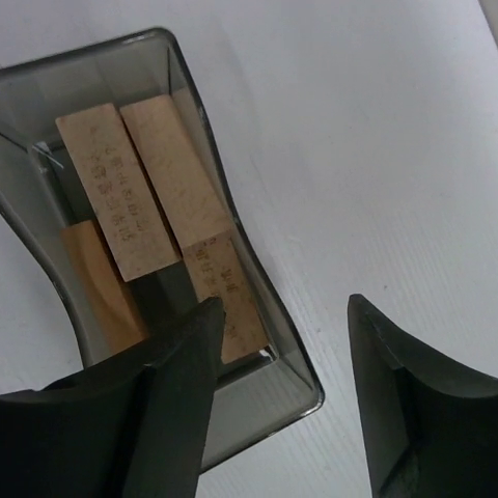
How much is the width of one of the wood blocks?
25 mm
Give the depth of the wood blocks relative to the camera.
175 mm
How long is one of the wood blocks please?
75 mm
